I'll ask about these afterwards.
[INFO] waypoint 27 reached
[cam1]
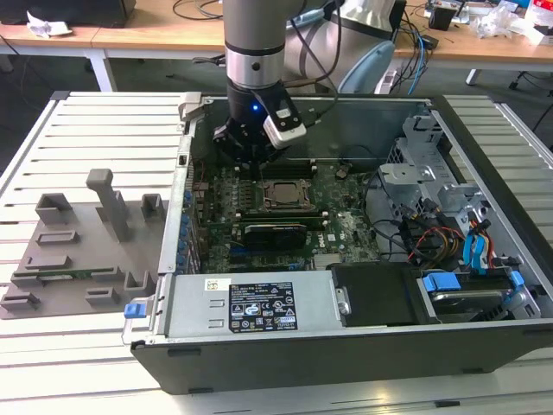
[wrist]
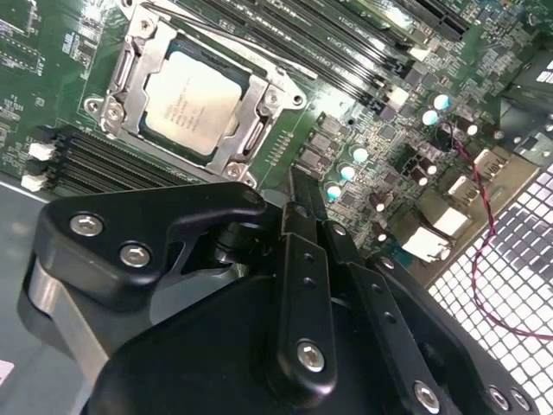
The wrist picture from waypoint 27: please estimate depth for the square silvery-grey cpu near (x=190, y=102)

Somewhere near 17.7 centimeters.

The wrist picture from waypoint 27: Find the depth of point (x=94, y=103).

18.4 centimeters.

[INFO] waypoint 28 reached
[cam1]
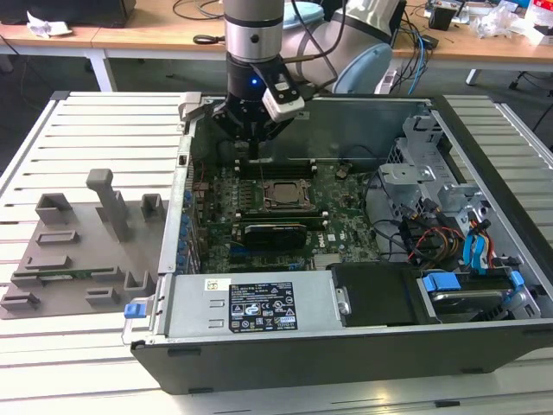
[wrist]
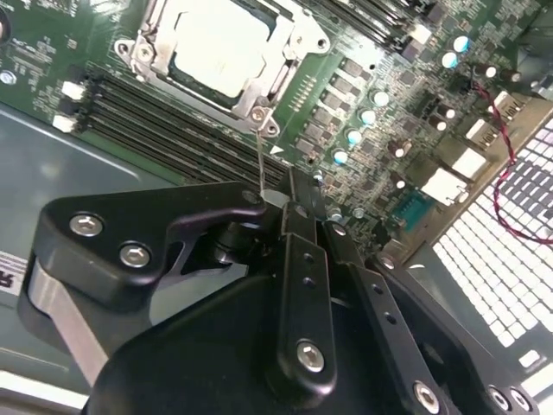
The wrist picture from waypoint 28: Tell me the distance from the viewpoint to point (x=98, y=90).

I'd say 19.4 centimeters.

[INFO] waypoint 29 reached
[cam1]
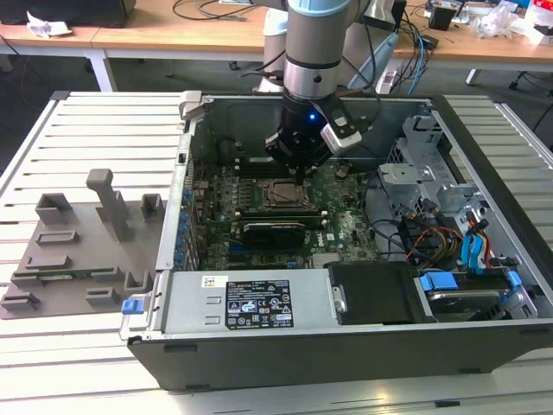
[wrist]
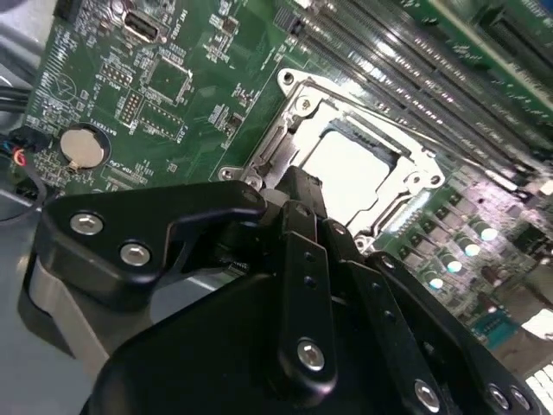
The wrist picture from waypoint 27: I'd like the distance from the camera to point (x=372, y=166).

The camera is 20.6 centimeters from point (x=372, y=166).

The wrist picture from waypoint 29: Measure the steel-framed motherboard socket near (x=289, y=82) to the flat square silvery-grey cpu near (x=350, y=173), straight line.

About 5.3 centimeters.

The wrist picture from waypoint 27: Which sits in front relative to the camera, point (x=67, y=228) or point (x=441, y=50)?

Point (x=67, y=228) is nearer.

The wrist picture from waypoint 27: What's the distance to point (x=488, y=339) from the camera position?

That's 15.6 centimeters.

